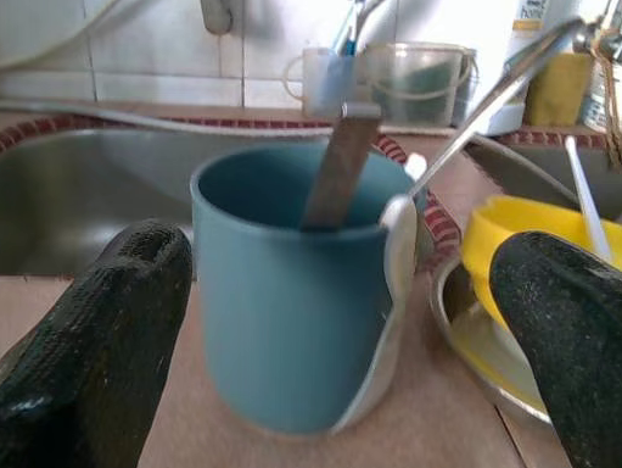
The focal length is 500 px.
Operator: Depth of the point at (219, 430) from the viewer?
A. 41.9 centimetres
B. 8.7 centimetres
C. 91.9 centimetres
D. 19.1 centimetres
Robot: D.
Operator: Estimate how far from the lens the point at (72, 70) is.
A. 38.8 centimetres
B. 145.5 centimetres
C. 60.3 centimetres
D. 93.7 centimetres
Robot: C.
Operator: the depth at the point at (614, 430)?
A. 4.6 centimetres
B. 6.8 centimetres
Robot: B.
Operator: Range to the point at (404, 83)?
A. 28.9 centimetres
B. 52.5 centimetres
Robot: B.
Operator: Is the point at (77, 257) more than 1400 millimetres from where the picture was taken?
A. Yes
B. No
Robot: B.
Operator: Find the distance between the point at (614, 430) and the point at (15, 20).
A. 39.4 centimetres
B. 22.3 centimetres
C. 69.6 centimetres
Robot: C.
